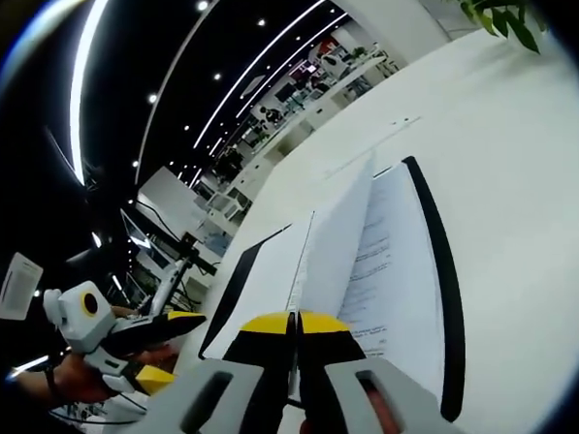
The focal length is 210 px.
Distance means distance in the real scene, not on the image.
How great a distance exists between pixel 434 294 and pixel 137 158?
4.65 meters

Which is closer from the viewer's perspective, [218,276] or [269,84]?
[218,276]

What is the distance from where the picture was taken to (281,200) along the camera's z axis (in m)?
0.62

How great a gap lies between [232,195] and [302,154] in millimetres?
2637

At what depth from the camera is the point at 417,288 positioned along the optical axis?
13.5 centimetres

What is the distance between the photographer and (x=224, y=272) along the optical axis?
0.59 m

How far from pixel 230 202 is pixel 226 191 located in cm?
21.3

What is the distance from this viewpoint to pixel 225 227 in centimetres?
360.4

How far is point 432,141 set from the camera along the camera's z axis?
0.793 ft

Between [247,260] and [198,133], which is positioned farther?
[198,133]

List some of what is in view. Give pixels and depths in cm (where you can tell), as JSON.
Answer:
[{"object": "folder", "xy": [438, 267], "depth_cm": 13.6}, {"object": "page", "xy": [344, 230]}]

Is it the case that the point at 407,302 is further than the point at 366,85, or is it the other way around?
the point at 366,85

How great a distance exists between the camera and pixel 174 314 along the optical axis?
0.664 ft

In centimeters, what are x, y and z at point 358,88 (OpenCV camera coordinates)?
(149.0, -281.0, 365.4)

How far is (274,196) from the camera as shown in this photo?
0.71 metres

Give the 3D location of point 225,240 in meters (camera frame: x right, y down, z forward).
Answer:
(-1.280, 0.470, 3.948)

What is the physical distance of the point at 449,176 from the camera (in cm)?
18.2

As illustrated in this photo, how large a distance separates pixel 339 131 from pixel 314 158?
13.8 centimetres
